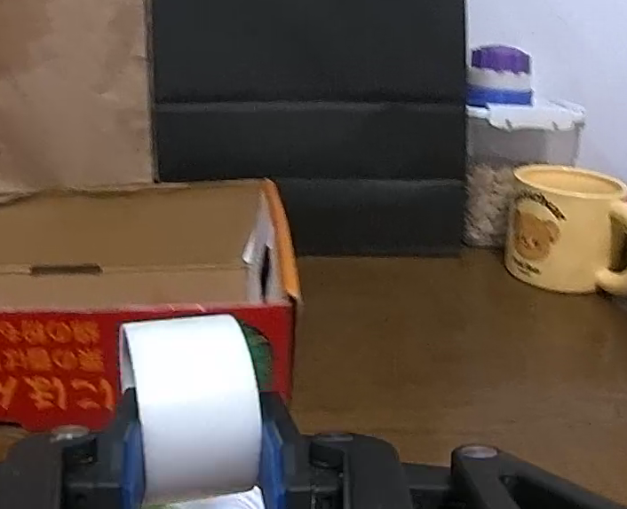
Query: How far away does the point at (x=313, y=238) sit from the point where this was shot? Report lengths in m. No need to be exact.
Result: approximately 0.55 m
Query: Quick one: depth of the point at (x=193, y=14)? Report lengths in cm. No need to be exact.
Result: approximately 50 cm
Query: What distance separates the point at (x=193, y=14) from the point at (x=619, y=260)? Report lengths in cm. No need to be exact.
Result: approximately 39 cm
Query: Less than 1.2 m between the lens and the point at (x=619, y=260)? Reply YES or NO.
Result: YES
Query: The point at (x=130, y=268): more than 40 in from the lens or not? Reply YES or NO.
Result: NO
